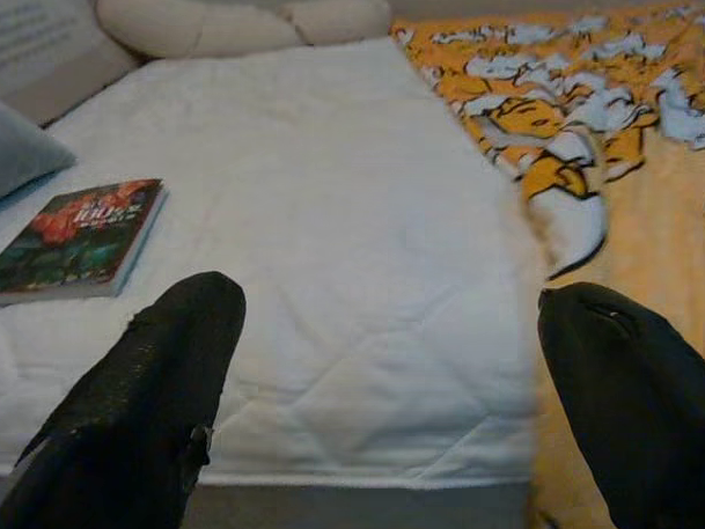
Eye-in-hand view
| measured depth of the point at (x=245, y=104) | 88.5 cm |
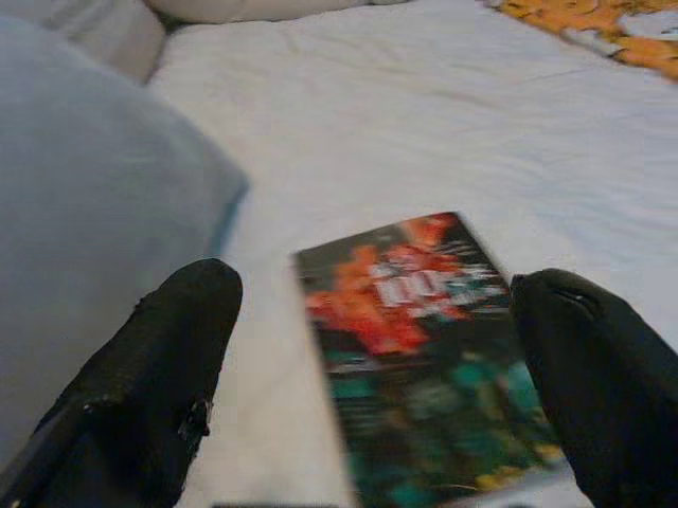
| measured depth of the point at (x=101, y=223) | 22.8 cm |
